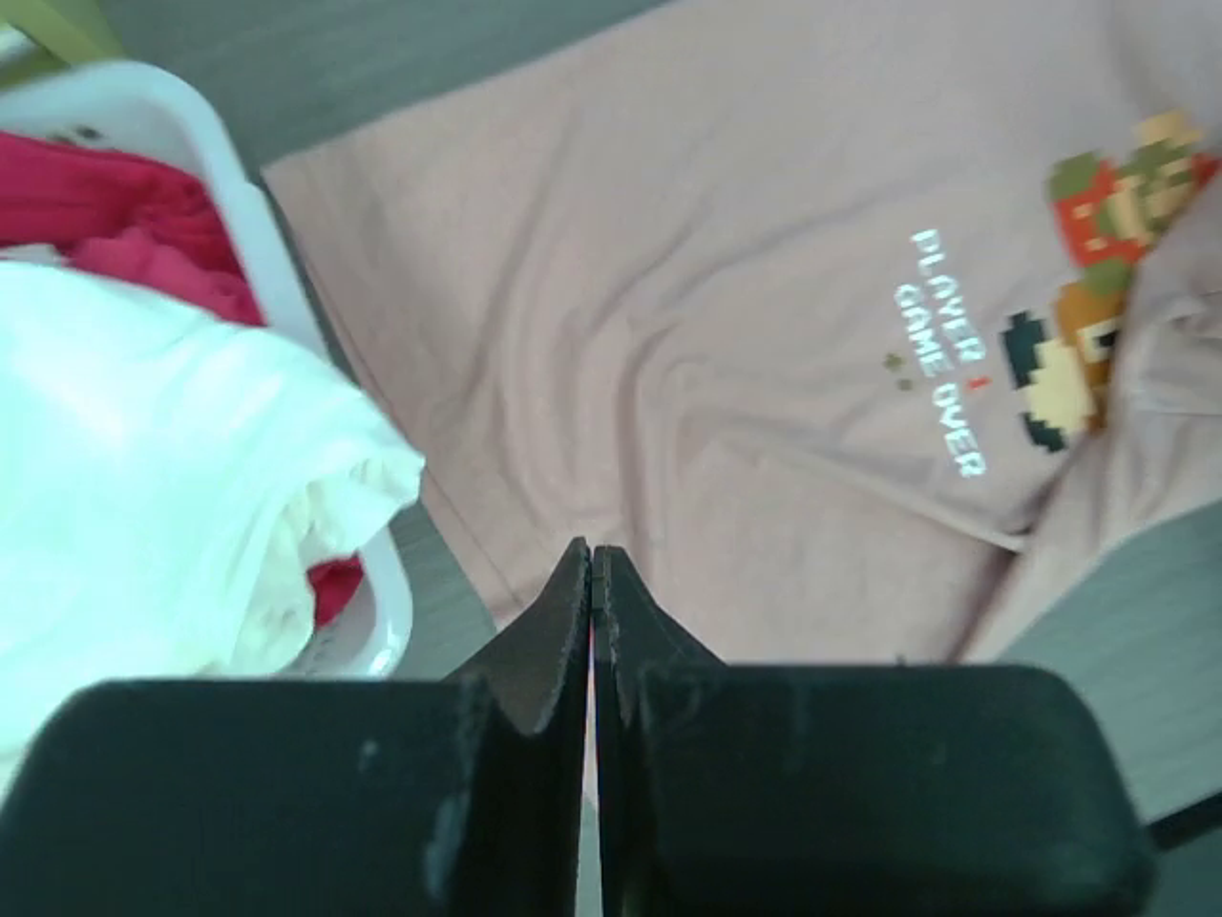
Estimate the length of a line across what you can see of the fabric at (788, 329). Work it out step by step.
Physical span ≈ 44.0 cm
Edge pixels: (337, 329), (1152, 329)
Span in the image = 1152 − 337 = 815 px
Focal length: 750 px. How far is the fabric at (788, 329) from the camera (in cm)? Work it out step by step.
Depth = focal length × physical span / span in the image = 750 × 44.0 / 815 = 40.5 cm
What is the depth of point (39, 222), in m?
0.302
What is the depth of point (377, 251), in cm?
39.2
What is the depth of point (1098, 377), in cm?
42.3
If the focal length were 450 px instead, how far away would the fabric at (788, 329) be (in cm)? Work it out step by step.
Depth = focal length × physical span / span in the image = 450 × 44.0 / 815 = 24.3 cm
